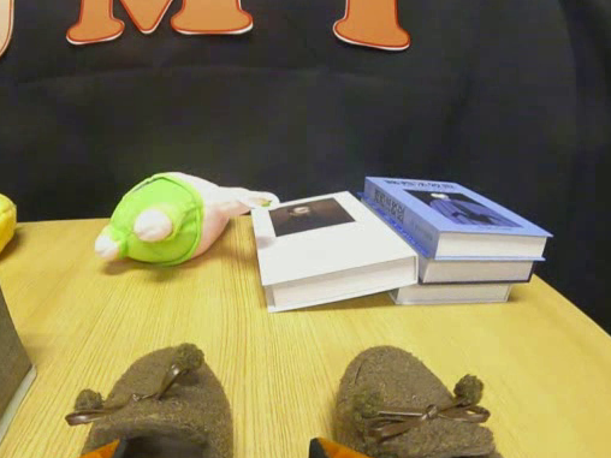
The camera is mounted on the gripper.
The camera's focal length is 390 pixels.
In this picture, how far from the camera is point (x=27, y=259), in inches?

About 17.8 in

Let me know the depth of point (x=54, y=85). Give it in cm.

About 60.6 cm

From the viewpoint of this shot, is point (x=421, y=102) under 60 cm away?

Nope

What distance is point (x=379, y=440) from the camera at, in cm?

About 15.7 cm

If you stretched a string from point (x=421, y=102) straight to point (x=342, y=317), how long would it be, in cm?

About 58.2 cm

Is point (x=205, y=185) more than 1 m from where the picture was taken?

Nope

